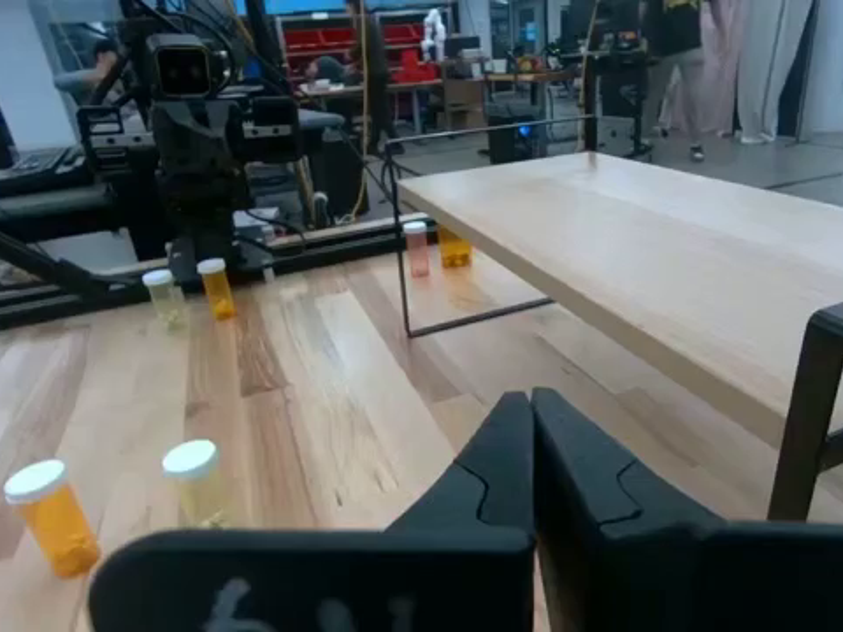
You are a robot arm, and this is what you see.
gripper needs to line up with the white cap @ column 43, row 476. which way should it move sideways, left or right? left
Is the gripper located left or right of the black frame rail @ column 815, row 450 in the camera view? left
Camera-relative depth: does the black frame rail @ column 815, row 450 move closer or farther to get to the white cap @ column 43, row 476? farther
